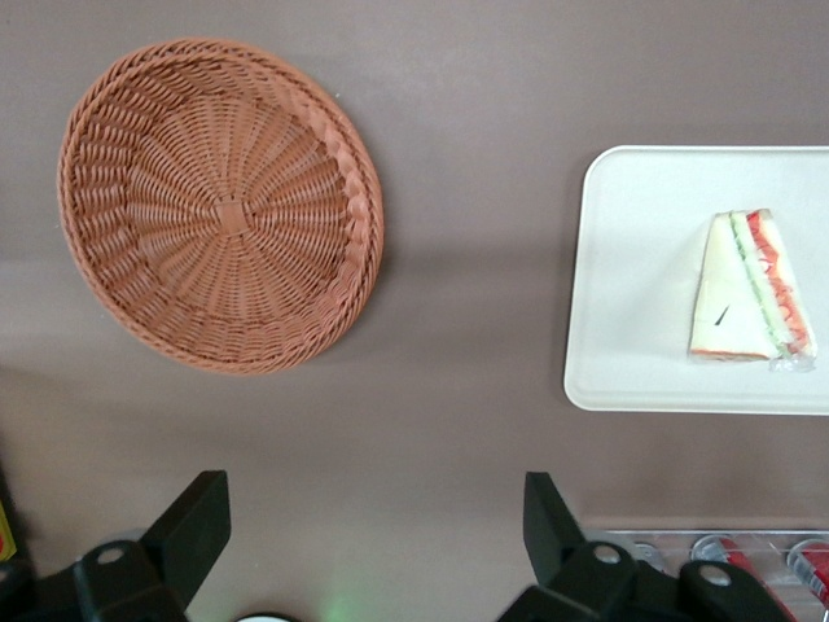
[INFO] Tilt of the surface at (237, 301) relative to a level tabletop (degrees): 7°
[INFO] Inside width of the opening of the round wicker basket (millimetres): 275 millimeters
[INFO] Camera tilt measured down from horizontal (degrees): 72°
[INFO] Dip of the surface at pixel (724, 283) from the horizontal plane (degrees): 84°
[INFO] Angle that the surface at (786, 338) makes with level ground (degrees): 46°
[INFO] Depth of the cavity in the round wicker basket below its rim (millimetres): 47 millimeters
